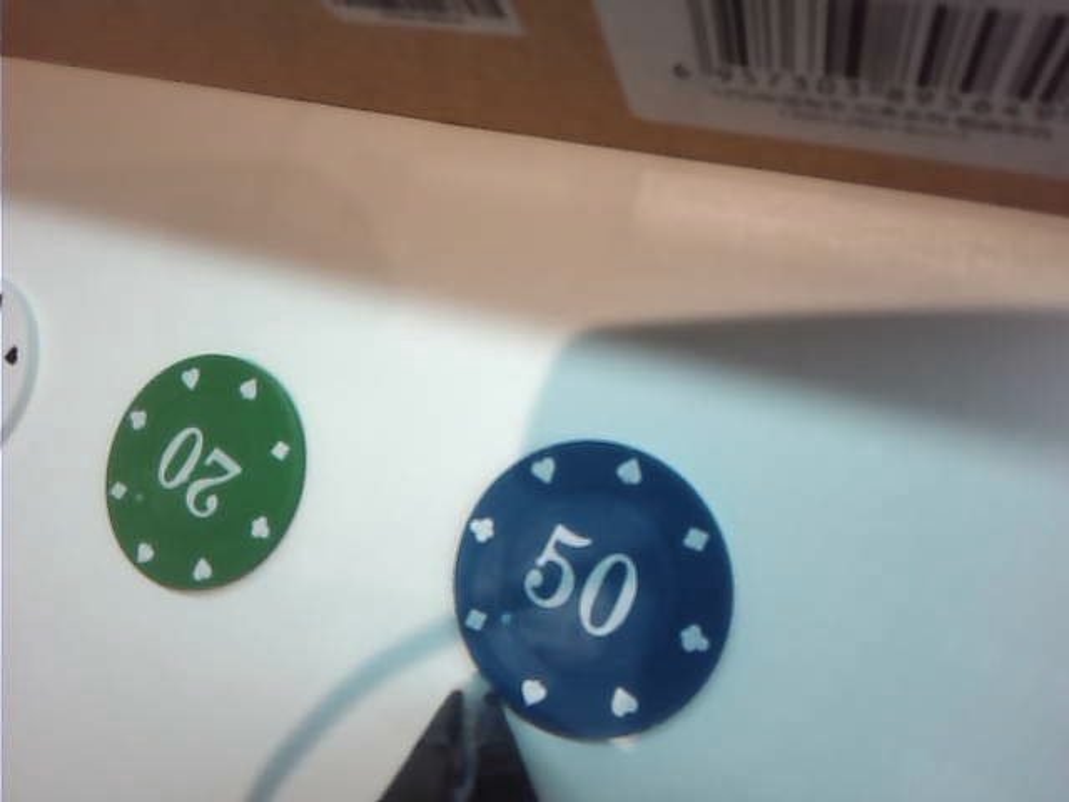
<question>I'd like to know the width of the blue chip.
(A) 2.3 centimeters
(B) 3.8 centimeters</question>
<answer>B</answer>
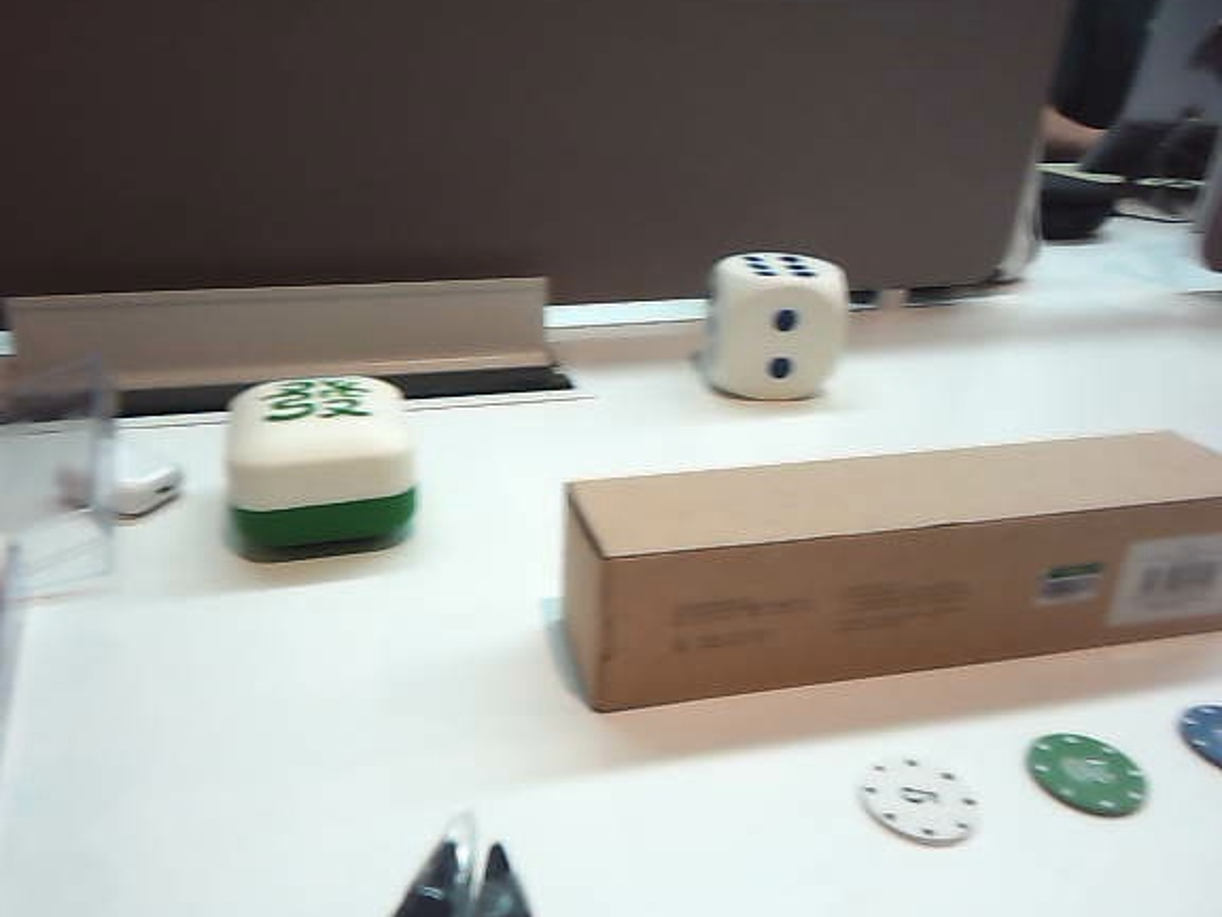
<question>I'd like to know the width of the die at 777,304.
(A) 8.9 centimeters
(B) 2.3 centimeters
(C) 4.5 centimeters
(D) 17.4 centimeters</question>
<answer>A</answer>
